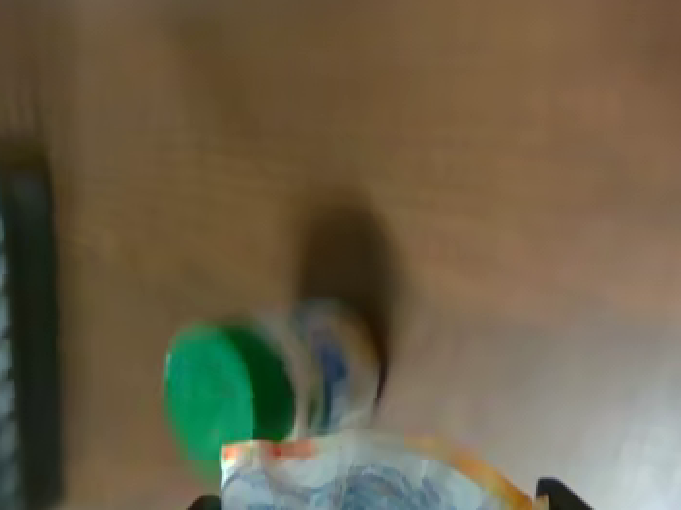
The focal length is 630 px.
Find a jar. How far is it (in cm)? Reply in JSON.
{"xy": [271, 377], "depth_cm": 25.3}
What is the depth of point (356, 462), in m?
0.08
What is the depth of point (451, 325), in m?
0.28
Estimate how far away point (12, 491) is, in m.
0.54
